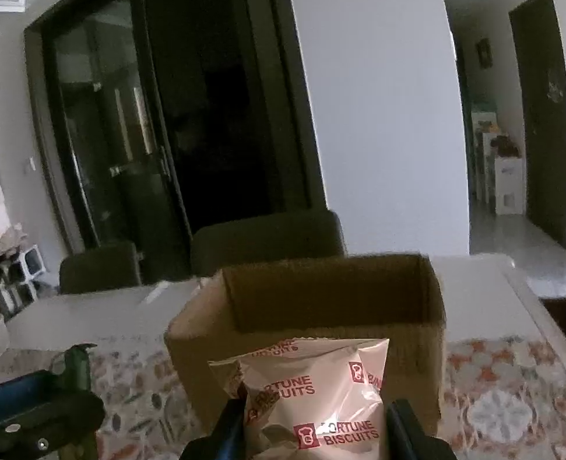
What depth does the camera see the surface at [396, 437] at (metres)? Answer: 0.082
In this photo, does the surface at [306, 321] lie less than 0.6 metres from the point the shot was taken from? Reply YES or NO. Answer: YES
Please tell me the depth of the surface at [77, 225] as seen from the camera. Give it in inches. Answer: 76.1
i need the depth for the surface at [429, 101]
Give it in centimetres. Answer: 126.7
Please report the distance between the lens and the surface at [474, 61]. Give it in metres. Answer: 3.526
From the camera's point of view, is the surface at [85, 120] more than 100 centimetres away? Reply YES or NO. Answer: YES
